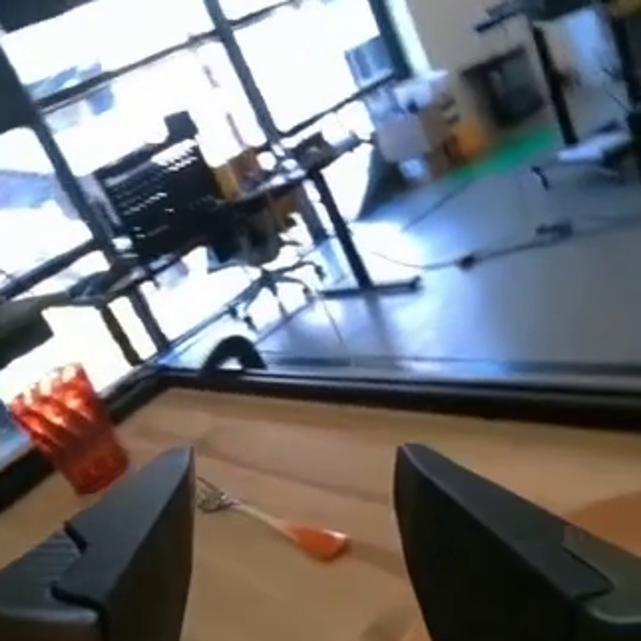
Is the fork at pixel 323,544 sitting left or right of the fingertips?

right

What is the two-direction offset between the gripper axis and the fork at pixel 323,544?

right: 4.1 cm, then down: 19.7 cm

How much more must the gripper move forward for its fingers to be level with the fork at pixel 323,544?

about 24.9 cm

